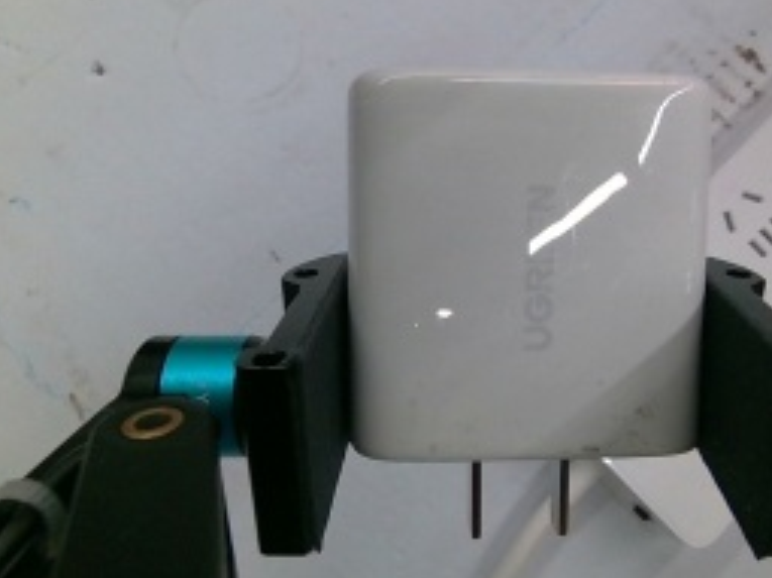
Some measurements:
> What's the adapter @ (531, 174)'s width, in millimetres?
Around 49mm, I'd say.
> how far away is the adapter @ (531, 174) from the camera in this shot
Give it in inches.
It's about 3.5in away.
